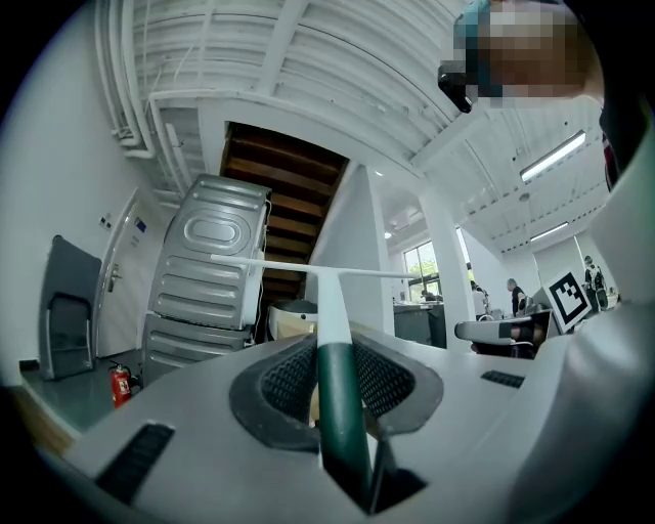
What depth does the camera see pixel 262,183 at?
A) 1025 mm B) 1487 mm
B
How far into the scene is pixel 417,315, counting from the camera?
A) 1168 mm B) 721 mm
A
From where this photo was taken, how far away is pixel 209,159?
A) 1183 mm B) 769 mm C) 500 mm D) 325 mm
A
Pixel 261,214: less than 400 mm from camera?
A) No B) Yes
A
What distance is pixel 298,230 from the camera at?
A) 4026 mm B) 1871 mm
B
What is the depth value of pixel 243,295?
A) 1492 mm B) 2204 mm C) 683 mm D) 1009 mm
C
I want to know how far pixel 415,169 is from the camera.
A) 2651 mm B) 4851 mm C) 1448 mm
C
